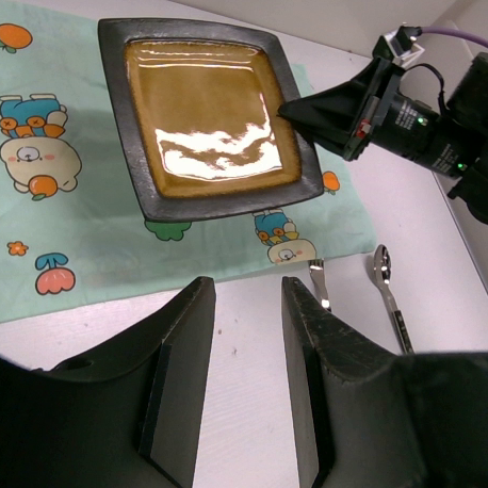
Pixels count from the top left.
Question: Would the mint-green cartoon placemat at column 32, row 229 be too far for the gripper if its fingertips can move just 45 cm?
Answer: no

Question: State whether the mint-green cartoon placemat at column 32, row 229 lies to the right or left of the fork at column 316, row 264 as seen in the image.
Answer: left

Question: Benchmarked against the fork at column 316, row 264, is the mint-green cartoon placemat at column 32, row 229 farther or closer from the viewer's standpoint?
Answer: closer

